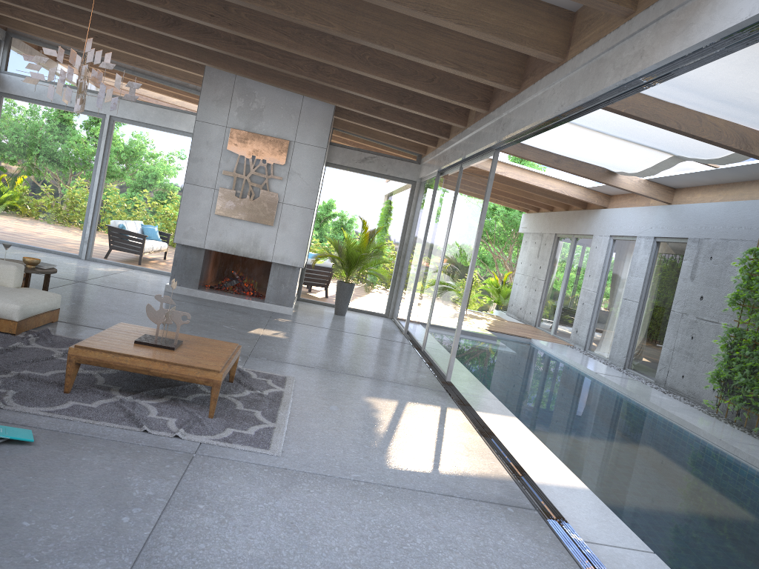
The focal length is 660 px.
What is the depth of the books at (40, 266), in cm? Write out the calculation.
Endpoints: (25, 264), (56, 266)
Actual size ≈ 34.0 cm
Size in the image = √((56 − 25)² + (266 − 264)²) = 31 px
Depth = focal length × actual size ÷ size in the image = 660 × 34.0 ÷ 31 = 723.9 cm
